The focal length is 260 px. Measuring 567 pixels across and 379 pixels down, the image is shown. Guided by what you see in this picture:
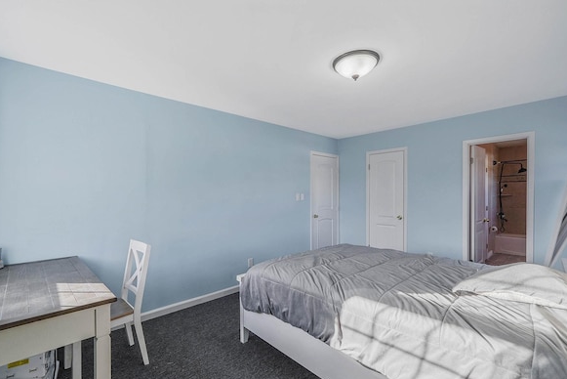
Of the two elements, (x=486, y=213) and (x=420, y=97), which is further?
(x=486, y=213)

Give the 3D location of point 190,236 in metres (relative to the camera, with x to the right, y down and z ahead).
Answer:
(-1.10, 0.56, 2.99)

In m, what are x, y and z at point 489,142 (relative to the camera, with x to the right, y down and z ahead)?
(2.62, -0.60, 3.40)

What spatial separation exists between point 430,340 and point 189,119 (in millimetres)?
2957

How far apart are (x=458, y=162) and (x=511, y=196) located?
3.29 metres

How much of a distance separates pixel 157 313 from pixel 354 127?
3706mm

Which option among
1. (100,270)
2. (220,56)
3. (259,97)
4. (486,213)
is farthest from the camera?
(486,213)

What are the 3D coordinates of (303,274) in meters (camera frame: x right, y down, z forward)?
(0.14, 0.64, 1.92)

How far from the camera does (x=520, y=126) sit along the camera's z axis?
319 cm

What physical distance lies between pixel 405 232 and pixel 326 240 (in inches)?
51.9

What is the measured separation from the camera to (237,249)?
344cm

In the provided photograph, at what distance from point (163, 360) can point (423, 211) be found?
12.4 feet

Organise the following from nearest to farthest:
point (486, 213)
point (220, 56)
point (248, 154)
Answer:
1. point (220, 56)
2. point (248, 154)
3. point (486, 213)

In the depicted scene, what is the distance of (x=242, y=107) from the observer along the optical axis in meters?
3.20

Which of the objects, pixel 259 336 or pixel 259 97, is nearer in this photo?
pixel 259 336

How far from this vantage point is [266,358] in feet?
6.75

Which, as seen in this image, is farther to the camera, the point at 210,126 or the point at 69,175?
the point at 210,126

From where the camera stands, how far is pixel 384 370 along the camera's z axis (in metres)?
1.35

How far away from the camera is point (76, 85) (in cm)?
226

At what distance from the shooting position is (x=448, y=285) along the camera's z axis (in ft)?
5.82

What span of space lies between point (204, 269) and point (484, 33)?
333cm

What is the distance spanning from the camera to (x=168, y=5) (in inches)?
57.6

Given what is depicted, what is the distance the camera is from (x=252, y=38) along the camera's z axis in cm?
178
